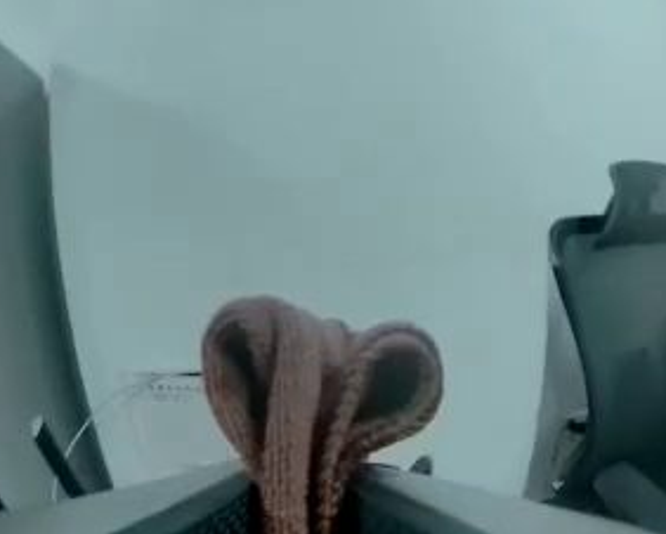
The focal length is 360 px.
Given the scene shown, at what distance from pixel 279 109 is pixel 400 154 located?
0.685 feet

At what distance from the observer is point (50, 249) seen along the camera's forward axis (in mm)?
710

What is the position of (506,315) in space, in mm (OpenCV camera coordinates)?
(318, 86, 617)

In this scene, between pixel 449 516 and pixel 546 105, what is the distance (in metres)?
0.74

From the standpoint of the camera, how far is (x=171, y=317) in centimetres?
56.0

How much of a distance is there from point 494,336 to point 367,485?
0.62 meters

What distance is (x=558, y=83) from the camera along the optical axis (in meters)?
0.64

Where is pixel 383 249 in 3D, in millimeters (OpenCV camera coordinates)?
(84, -29, 584)

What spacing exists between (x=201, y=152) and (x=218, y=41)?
19.6 cm

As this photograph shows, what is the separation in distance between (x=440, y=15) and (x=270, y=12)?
11.72 inches

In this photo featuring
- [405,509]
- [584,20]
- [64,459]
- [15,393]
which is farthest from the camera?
[584,20]

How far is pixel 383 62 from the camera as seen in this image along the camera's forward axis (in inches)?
21.80

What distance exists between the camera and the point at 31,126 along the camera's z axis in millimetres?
623

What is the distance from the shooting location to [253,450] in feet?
0.25

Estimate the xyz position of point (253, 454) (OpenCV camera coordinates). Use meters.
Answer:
(-0.018, 0.044, 0.075)

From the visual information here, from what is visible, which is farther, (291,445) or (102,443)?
(102,443)

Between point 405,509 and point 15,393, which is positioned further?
point 15,393

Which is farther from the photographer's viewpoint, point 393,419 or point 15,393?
point 15,393

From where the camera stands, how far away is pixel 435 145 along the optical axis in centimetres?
57.5

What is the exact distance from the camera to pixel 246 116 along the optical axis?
54.2cm

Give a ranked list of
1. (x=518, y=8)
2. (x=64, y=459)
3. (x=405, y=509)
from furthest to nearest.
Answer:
1. (x=518, y=8)
2. (x=64, y=459)
3. (x=405, y=509)

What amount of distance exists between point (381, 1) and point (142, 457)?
95.1cm

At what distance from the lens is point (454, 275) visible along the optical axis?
60.0cm
